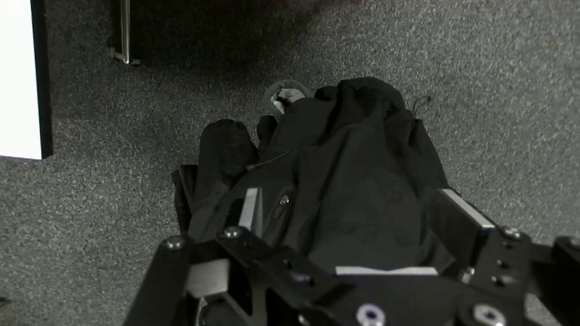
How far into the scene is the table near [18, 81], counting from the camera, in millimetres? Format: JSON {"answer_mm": 357}
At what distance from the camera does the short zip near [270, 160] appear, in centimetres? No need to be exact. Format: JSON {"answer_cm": 46}
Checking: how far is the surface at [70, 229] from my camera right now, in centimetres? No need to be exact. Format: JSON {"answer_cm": 119}
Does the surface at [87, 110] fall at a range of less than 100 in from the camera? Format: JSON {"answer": true}
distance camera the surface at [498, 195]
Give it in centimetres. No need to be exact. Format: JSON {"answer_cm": 141}
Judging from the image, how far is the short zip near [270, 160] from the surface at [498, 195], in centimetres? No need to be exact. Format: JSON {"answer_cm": 138}
